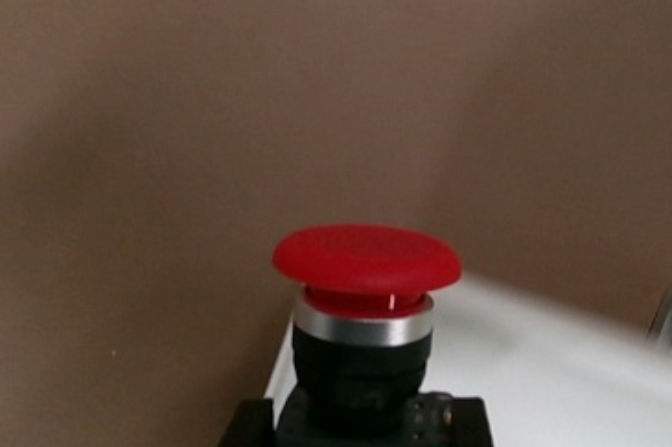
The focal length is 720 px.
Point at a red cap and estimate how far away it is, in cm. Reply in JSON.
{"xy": [356, 269], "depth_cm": 13.6}
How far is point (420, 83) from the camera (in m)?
0.369
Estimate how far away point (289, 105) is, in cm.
36.4
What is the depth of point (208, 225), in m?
0.367
